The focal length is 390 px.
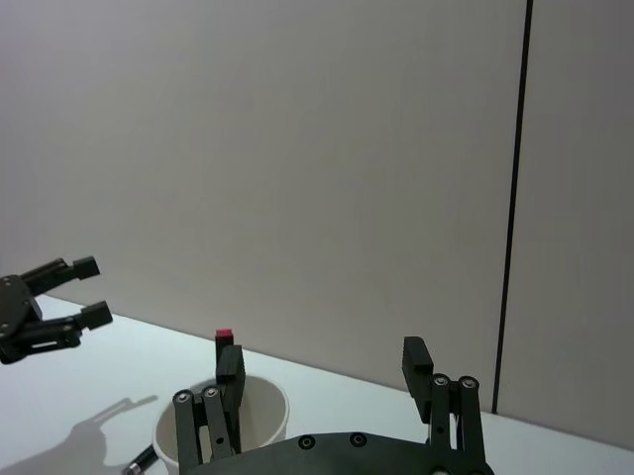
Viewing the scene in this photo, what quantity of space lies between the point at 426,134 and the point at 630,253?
0.590 feet

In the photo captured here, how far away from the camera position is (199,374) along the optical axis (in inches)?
19.03

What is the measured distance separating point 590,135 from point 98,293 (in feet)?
2.365

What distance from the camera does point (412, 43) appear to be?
1.030 feet

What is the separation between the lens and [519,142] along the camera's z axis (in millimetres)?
303

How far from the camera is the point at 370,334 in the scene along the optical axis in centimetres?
43.7

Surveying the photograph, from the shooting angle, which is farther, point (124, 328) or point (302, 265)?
point (124, 328)

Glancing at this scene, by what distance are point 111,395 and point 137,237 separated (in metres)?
0.219

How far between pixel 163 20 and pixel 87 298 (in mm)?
506

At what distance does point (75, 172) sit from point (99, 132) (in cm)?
9.8

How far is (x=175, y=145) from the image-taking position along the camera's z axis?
0.480m

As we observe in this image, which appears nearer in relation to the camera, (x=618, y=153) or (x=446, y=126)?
(x=618, y=153)

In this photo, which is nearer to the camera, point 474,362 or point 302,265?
point 474,362

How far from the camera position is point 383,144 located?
35.7 centimetres

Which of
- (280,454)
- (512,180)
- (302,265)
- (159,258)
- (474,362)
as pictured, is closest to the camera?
(280,454)

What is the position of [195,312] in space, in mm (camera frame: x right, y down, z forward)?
(-172, 108, 566)

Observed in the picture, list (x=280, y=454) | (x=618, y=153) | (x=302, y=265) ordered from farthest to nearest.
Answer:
(x=302, y=265) > (x=618, y=153) > (x=280, y=454)

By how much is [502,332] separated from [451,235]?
10.6cm

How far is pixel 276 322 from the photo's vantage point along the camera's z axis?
0.498 m

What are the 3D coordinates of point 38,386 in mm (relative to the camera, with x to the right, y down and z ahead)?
(-349, 188, 488)

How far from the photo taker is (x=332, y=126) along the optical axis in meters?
0.375

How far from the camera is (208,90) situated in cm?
43.1

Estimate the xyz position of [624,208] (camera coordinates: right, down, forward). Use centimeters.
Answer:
(22.7, -2.2, 28.3)
